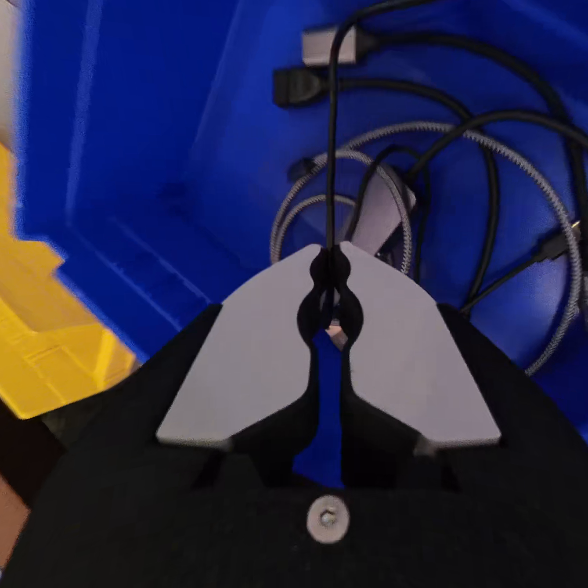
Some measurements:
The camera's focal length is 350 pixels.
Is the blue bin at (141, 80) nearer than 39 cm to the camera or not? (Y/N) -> Y
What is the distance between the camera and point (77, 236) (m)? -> 0.224 m
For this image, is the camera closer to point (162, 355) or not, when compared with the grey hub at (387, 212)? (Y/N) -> Y
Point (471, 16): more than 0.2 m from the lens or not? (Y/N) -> N
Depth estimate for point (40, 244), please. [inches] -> 11.8 in
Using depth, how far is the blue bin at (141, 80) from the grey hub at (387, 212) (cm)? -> 14.9 cm
